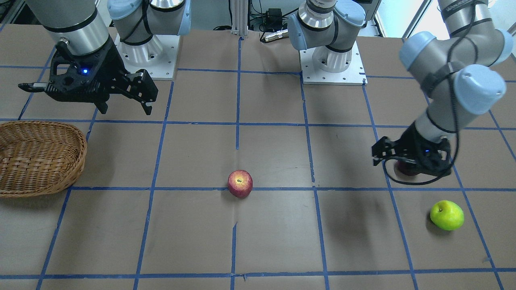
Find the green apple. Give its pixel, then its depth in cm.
(447, 215), 76.8 cm
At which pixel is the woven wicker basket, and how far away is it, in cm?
(37, 158), 85.4 cm
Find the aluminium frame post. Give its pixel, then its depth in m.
(238, 8), 1.090 m
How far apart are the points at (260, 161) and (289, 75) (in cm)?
39.5
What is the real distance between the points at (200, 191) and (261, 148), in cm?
24.2
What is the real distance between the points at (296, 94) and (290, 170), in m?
0.317
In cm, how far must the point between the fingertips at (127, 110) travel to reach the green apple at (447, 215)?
85.0
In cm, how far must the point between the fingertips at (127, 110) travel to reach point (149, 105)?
6.2
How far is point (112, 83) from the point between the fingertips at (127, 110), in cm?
9.5
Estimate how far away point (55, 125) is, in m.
0.861
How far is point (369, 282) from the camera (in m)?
0.740
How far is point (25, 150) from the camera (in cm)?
86.4
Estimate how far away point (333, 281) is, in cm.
73.9
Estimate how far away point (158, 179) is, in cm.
85.8
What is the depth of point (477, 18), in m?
0.551
